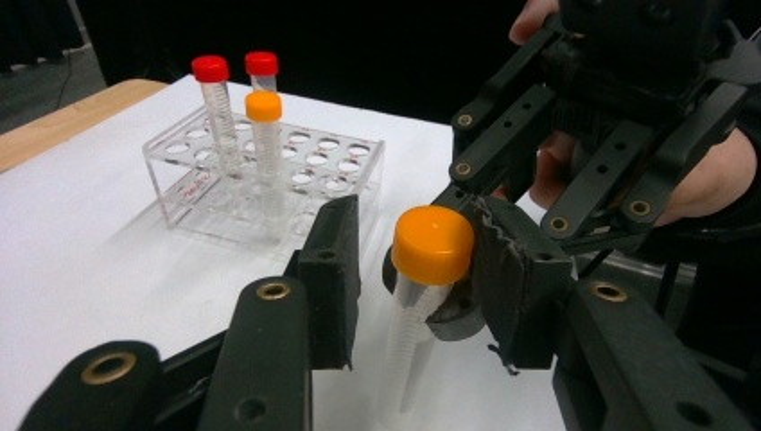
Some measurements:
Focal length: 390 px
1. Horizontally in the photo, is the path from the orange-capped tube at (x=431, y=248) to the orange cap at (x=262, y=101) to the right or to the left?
Left.
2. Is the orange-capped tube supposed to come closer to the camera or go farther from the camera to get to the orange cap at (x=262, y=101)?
Farther.
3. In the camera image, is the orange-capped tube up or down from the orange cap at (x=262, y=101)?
Down.
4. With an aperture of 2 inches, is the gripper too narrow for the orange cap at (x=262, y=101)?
No.
